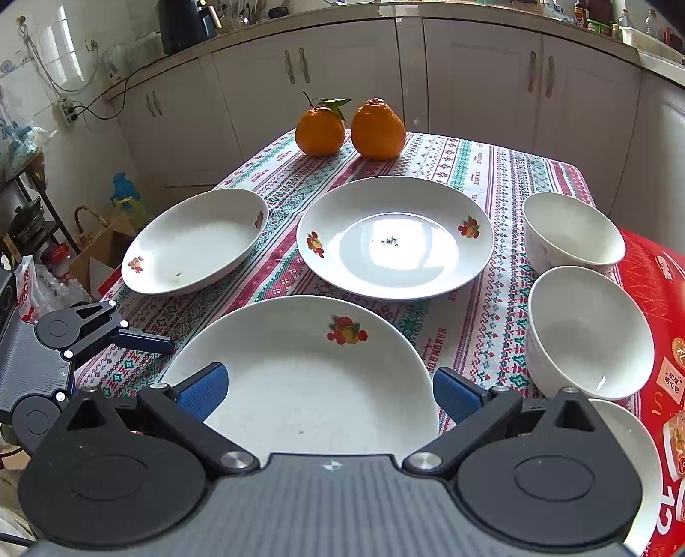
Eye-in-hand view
Measured from the camera, pixel (270, 258) sits behind pixel (156, 361) by 7.0 centimeters.
The estimated depth of pixel (196, 399) from the camera is 10.3 centimeters.
The camera sees pixel (218, 370) at a depth of 12.2 centimeters.
The estimated depth of pixel (254, 376) from the camera is 22.5 centimeters.
How much farther pixel (551, 100) is than pixel (189, 311) from the camera: 40.0 centimeters.
